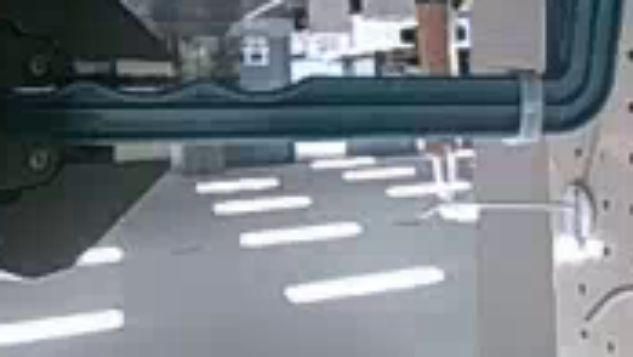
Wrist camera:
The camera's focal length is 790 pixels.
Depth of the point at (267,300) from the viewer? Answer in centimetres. 424.3 cm
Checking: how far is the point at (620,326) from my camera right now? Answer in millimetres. 445 mm
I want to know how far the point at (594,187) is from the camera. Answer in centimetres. 45.7 cm
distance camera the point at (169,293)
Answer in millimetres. 4300 mm
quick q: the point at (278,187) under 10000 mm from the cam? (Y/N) Y
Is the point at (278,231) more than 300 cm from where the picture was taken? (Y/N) Y
